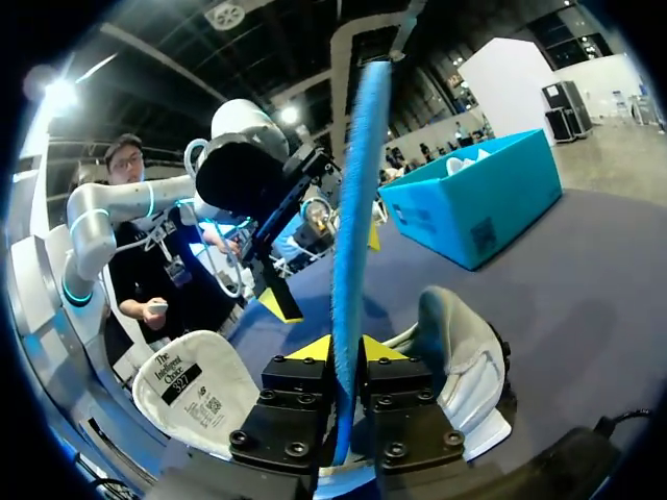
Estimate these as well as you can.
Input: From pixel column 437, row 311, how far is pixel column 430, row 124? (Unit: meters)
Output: 7.59
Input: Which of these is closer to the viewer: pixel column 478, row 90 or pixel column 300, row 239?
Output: pixel column 300, row 239
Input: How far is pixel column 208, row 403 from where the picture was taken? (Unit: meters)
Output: 0.10
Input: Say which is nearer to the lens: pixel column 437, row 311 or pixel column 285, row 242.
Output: pixel column 437, row 311
